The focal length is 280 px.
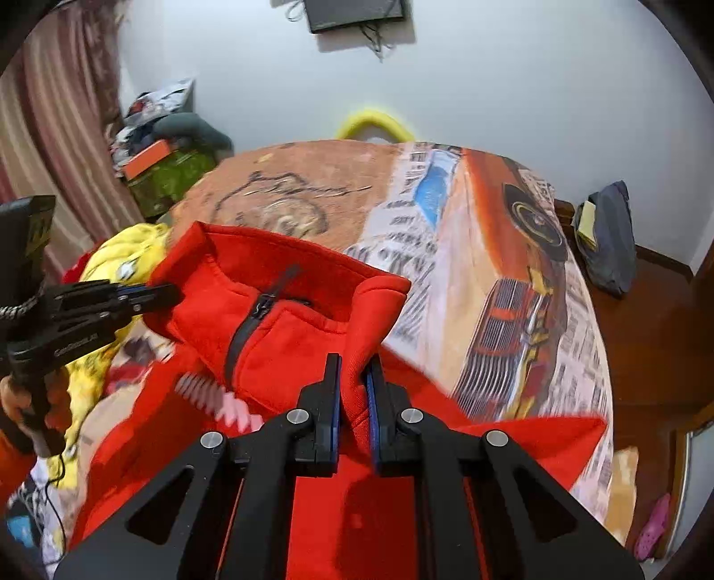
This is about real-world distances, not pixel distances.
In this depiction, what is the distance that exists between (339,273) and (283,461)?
126mm

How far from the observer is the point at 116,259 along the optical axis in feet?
1.420

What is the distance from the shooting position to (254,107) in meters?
1.127

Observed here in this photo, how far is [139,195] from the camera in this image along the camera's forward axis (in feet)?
3.986

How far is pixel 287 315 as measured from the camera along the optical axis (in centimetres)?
17.4

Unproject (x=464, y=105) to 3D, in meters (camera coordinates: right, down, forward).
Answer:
(0.467, -0.760, 0.845)

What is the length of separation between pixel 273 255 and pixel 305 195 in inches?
12.62

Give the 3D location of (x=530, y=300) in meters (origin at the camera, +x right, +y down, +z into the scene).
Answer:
(0.233, 0.007, 0.297)

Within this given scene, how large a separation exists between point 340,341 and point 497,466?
0.370ft

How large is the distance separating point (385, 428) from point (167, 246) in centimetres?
54.2

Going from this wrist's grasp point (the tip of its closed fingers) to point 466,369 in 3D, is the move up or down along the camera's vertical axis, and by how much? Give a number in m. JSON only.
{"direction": "down", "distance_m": 0.043}

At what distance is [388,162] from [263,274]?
39.1cm

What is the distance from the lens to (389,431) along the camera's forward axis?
2.82 inches

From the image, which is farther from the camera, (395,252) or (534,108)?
(534,108)

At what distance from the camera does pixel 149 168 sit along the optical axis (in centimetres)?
104.2

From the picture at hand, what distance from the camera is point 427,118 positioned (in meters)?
0.950

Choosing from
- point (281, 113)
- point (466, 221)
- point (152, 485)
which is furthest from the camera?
point (281, 113)

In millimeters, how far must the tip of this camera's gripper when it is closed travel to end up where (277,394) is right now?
48

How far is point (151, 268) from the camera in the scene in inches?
17.43

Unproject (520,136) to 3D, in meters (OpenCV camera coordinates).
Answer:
(0.714, -0.654, 0.836)

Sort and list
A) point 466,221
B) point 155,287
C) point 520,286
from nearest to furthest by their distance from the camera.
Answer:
point 155,287
point 520,286
point 466,221

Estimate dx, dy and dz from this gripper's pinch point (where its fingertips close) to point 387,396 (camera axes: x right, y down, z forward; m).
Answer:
(0.012, -0.002, -0.042)

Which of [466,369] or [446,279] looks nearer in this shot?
[466,369]

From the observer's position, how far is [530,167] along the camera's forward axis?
91.3 cm

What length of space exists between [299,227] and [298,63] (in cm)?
103.6

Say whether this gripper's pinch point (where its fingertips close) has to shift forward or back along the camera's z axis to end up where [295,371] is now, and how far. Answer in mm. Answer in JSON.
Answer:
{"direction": "forward", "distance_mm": 21}

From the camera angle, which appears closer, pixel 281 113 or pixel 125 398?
pixel 125 398
